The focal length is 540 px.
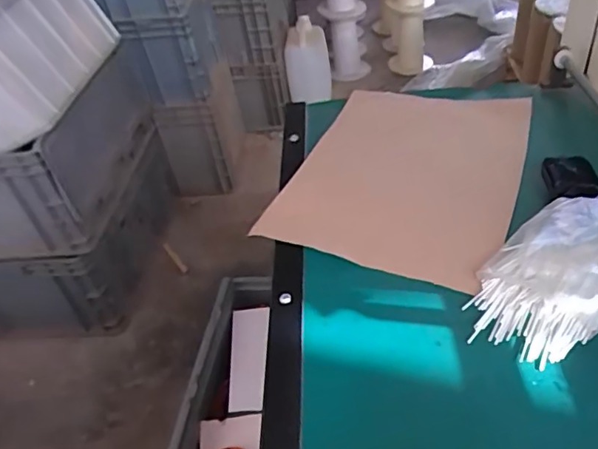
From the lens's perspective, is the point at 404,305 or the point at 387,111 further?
the point at 387,111

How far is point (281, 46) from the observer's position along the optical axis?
7.398 feet

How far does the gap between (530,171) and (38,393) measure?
4.538 feet

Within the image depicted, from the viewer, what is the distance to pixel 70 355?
1543mm

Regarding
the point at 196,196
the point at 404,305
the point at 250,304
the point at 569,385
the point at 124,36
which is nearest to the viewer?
the point at 569,385

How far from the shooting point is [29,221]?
53.53 inches

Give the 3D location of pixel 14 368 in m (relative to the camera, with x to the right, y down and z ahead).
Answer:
(-0.745, 0.394, 1.554)

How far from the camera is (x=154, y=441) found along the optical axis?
4.334ft

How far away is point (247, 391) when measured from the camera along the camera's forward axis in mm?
1063

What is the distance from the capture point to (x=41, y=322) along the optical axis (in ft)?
5.225

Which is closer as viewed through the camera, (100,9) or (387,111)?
(387,111)

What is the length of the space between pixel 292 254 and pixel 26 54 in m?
0.997

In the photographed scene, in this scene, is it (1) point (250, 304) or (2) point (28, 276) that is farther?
(2) point (28, 276)

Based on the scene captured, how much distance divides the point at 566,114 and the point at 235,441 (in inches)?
31.55

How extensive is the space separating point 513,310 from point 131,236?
4.755 feet

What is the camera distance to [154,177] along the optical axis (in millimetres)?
1896

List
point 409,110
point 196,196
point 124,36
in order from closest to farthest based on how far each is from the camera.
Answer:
1. point 409,110
2. point 124,36
3. point 196,196

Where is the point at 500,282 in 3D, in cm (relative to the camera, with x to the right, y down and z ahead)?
(18.1, 5.2, 45.6)

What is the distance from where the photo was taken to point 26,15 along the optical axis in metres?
1.290

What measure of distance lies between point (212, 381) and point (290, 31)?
5.450 feet

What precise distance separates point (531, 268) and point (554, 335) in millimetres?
70

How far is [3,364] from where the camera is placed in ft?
5.159

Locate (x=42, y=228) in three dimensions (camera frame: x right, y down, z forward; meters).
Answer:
(-0.579, 0.017, 1.366)
